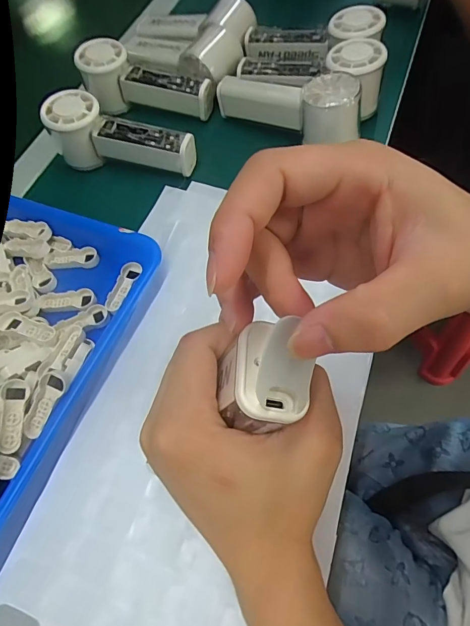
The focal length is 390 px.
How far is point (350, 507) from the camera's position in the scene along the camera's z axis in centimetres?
36.8

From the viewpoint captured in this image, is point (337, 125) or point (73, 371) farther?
point (337, 125)

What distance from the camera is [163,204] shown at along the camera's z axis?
395 mm

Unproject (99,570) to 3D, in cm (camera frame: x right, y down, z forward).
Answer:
(-8.6, 16.3, 25.0)

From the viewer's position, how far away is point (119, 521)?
262mm

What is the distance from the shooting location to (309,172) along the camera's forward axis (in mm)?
129

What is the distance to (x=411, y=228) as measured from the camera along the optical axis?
0.447ft

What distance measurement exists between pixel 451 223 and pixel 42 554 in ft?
0.980

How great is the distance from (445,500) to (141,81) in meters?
0.523

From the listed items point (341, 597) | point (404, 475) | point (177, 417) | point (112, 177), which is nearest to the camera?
point (177, 417)

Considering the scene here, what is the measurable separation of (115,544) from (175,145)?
1.130 feet

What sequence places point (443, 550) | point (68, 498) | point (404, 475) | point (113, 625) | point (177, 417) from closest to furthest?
point (177, 417) < point (113, 625) < point (68, 498) < point (443, 550) < point (404, 475)

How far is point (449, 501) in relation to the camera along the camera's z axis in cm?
35.3

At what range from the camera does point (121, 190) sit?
0.455 metres

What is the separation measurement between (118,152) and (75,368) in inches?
9.17

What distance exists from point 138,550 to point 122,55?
481 mm

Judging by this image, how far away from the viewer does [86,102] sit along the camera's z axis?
1.306 feet

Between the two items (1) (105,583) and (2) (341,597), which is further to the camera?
(2) (341,597)

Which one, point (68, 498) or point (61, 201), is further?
point (61, 201)

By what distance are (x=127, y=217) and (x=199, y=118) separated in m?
0.141

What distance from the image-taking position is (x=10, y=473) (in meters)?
0.271

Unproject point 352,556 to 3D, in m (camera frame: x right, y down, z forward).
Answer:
(0.099, 0.205, 0.332)

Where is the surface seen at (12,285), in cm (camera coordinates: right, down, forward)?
(-19.4, -2.4, 34.4)
